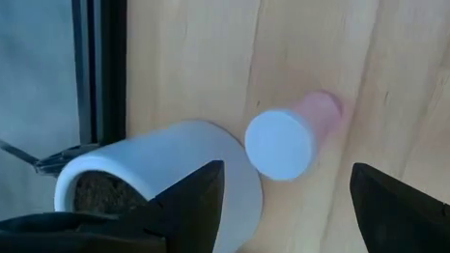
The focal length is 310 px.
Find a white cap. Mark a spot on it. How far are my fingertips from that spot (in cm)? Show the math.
Where the fingertips would meet: pixel (289, 177), depth ≈ 11.0 cm
White cap: pixel (280, 138), depth ≈ 11.5 cm
Ahead = object depth − fingertip depth = 11.5 − 11.0 = 0.5 cm
Right of the fingertips ≈ -0.3 cm
Down from the fingertips ≈ -1.3 cm
Distance = √(ahead² + right² + down²) = √(0.5² + (-0.3)² + (-1.3)²) = 1.4 cm
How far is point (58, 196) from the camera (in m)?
0.168
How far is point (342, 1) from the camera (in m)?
0.152
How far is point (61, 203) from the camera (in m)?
0.168
